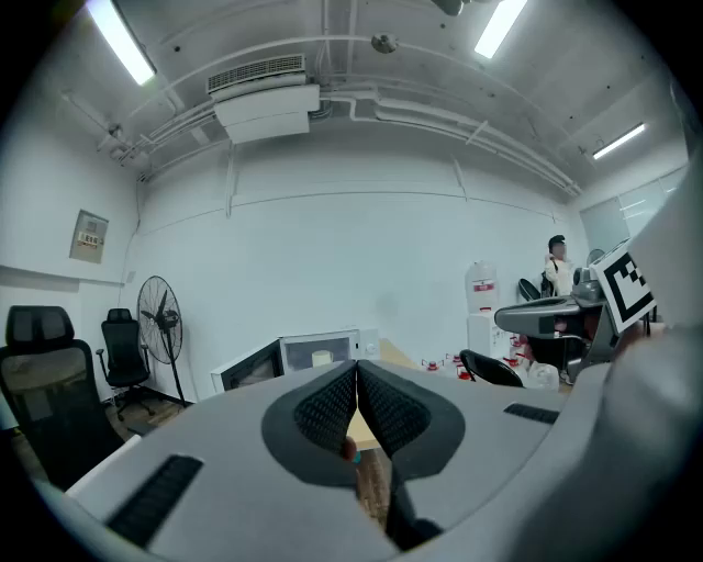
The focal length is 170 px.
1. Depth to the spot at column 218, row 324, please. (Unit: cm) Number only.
122.6
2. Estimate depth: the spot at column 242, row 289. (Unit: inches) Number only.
50.4
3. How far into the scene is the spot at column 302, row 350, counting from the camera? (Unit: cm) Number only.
67.4
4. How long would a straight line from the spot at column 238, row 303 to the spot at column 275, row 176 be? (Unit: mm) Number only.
1265
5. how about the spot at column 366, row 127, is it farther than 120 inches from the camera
no
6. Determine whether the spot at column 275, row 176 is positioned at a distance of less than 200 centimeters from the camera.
yes
